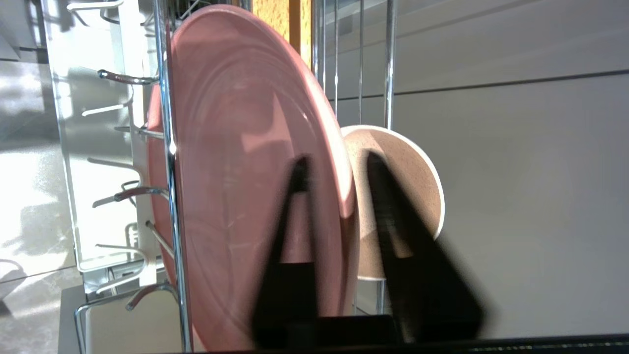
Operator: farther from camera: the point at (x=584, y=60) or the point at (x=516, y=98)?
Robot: point at (x=516, y=98)
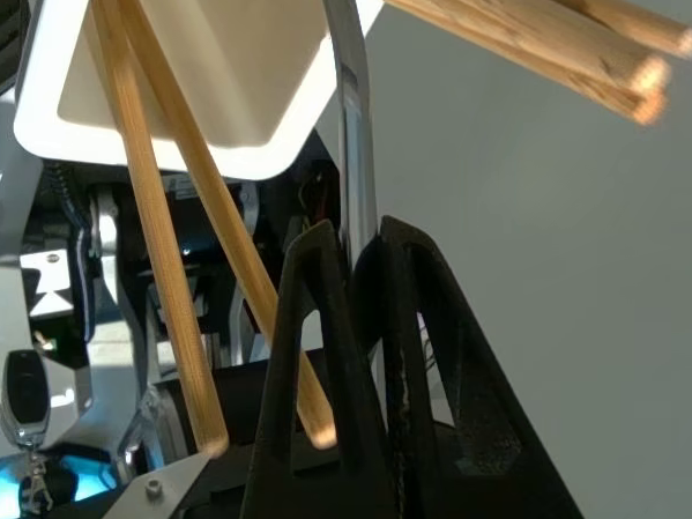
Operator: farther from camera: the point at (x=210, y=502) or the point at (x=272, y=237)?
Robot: point at (x=272, y=237)
